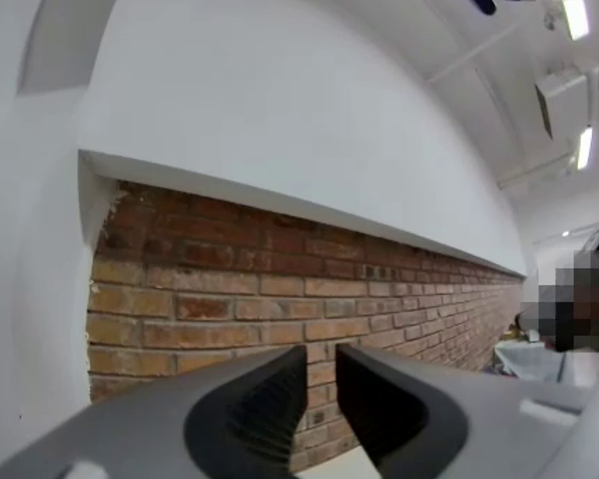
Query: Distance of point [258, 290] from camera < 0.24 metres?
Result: No.
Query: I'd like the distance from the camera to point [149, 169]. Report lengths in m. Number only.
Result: 0.314
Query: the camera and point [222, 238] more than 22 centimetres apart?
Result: Yes.
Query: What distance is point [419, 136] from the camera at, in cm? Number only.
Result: 89.1
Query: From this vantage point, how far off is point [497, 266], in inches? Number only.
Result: 53.6
